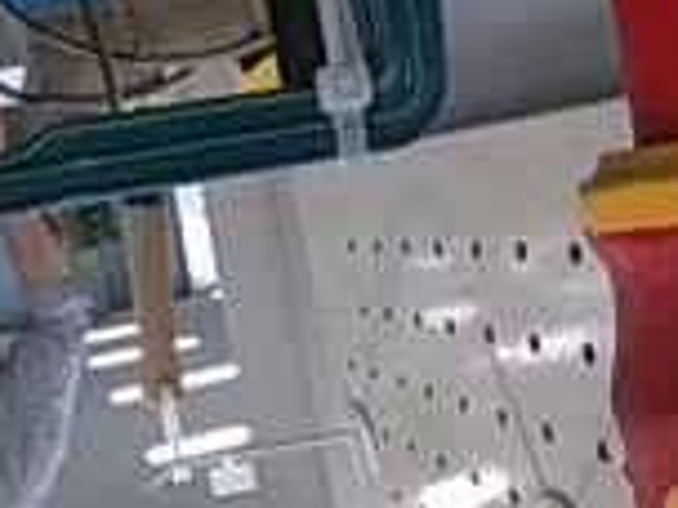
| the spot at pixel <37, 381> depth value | 60 in. |
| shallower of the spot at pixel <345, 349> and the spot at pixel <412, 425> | The spot at pixel <412, 425>. |
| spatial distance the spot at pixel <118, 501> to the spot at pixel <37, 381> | 92 in. |
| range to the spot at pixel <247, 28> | 82 in. |
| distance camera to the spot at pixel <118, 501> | 146 in. |
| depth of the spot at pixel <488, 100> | 14 in. |
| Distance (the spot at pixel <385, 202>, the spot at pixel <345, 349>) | 4 in. |
